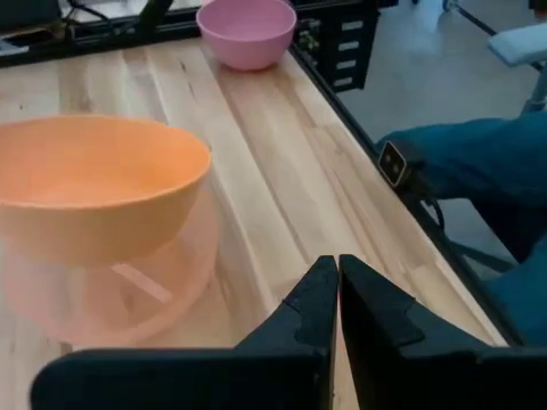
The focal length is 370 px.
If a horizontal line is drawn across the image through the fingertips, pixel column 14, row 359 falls below it.
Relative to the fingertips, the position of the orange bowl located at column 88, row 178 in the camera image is higher.
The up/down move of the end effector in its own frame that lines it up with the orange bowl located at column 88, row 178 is 3 centimeters down.
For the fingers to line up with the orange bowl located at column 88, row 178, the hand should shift 21 centimeters to the left.
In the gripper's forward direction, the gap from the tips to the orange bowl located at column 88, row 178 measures 22 centimeters.
